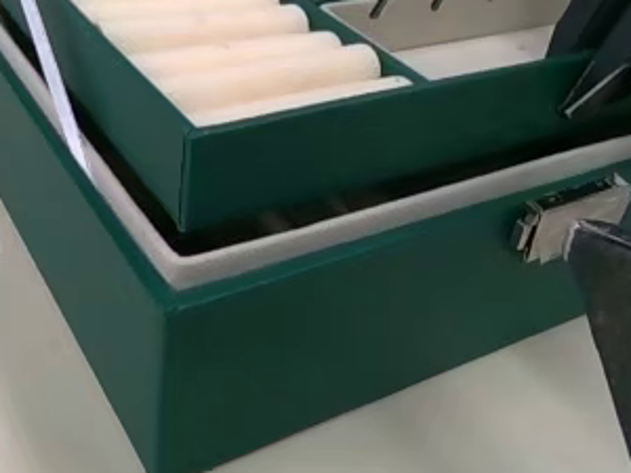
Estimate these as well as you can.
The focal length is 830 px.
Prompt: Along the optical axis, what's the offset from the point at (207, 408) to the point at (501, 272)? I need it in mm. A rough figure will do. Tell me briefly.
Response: 34 mm behind.

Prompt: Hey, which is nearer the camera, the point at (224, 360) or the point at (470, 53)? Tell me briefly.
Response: The point at (224, 360), it seems.

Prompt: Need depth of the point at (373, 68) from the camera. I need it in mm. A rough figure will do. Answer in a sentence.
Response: It's 209 mm away.

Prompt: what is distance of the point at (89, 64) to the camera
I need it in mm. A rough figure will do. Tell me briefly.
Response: Close to 193 mm.

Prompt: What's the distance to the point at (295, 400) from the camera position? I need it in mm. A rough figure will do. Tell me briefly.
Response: Maybe 196 mm.

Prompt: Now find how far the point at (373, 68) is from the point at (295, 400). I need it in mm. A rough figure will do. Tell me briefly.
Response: Straight line: 83 mm.

